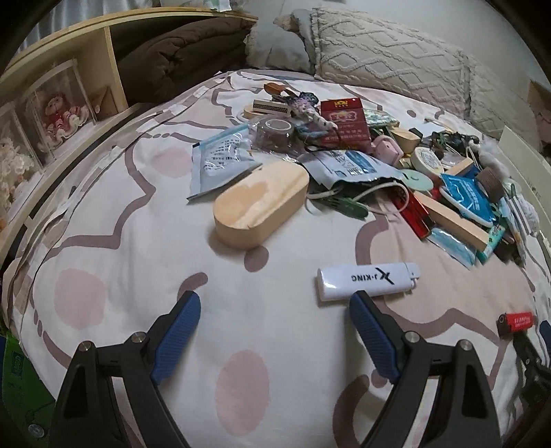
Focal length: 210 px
**Question:** To shift a digital zoom from framing the wooden oval block at <253, 207> to framing the white lighter, which horizontal direction must the view pan in the image, right or left?
**Answer:** right

**Question:** Would choosing the white lighter be an error if the request was for whichever of the white lighter and the wooden oval block at <253, 207> is further left in the image?
**Answer:** yes

**Question:** When handing tools across in bottom-to-top image order, which of the wooden oval block at <253, 207> or the white lighter passes over last?
**Answer:** the wooden oval block

**Question:** When a scanner sweeps this picture from top to bottom, does it reach the white lighter later than the wooden oval block at <253, 207>?
**Answer:** yes

